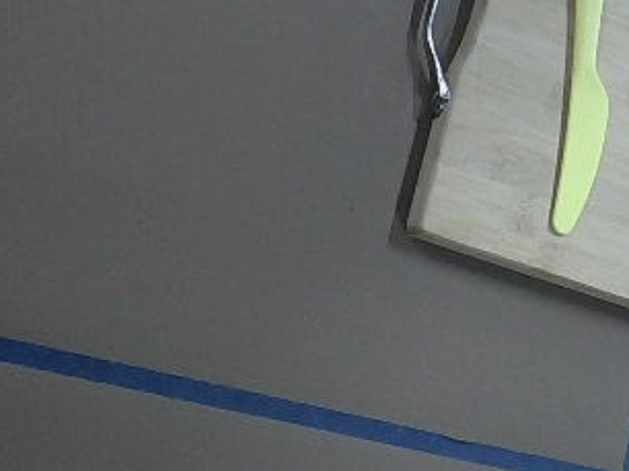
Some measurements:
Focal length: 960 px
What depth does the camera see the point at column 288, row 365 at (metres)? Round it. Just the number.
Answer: 0.43
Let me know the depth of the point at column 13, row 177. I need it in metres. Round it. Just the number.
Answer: 0.40
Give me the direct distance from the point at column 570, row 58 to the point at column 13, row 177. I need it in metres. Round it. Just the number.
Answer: 0.26
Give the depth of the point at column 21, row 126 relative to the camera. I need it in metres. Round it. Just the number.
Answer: 0.40
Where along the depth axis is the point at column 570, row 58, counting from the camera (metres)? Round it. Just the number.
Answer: 0.46
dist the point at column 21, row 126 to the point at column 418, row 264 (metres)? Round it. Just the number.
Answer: 0.19
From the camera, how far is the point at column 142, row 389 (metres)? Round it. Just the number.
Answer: 0.41
